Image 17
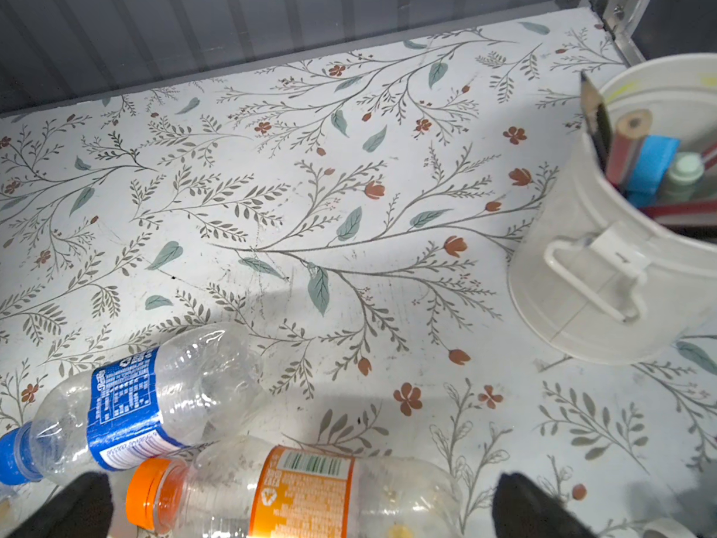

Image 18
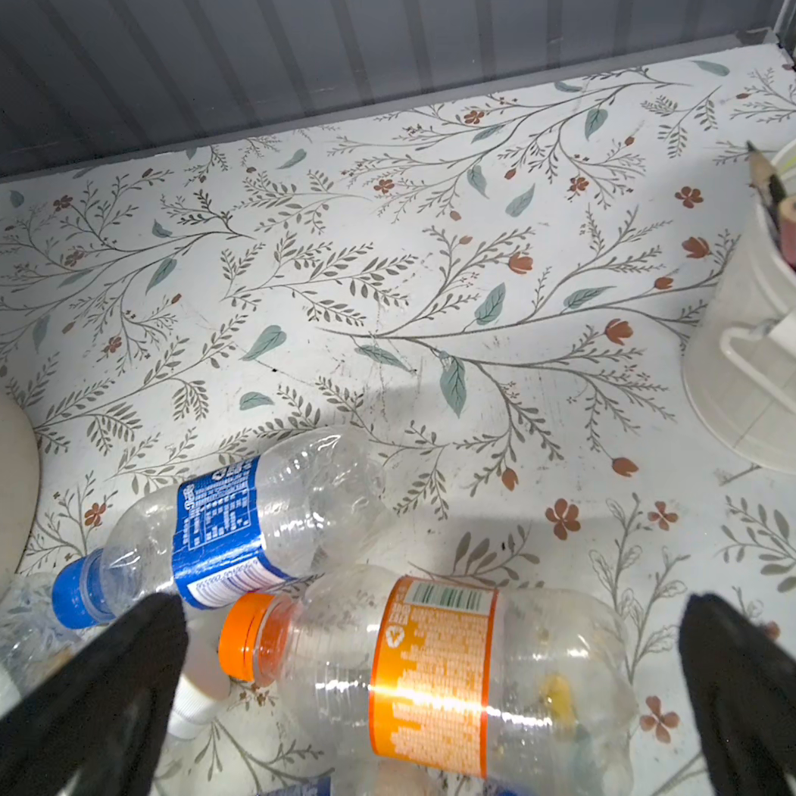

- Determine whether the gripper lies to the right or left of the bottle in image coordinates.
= right
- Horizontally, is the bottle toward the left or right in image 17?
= left
